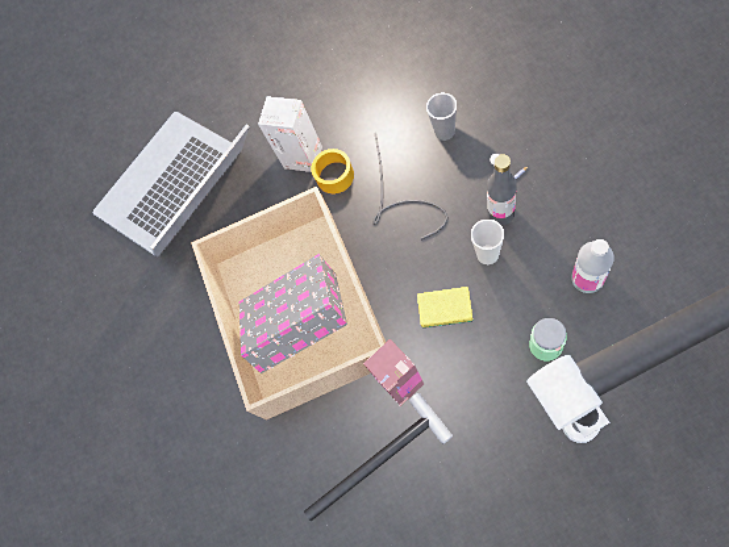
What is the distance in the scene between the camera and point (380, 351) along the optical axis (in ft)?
4.046

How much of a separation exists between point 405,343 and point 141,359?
0.605 metres

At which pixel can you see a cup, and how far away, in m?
[487, 238], 1.433 m

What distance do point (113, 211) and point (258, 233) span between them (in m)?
0.409

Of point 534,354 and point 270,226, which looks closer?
point 534,354

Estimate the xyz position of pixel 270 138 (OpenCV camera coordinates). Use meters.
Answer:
(-0.210, -0.301, 1.500)

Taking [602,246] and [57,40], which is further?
[57,40]

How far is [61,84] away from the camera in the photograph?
1.854m

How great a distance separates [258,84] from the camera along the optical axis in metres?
1.733

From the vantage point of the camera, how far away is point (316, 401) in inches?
55.55

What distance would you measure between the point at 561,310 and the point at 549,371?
75.3 centimetres

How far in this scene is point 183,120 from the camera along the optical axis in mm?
1721

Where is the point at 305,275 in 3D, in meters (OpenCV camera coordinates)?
(-0.120, 0.004, 1.371)

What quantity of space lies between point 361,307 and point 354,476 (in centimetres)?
36.2

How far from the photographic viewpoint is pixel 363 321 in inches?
57.15

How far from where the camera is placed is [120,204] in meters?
1.665

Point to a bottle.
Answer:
(502,192)

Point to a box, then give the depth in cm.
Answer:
[395,372], 121.4 cm

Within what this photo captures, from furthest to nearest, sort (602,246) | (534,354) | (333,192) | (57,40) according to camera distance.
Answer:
(57,40) > (333,192) > (534,354) > (602,246)

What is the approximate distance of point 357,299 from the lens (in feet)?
4.831
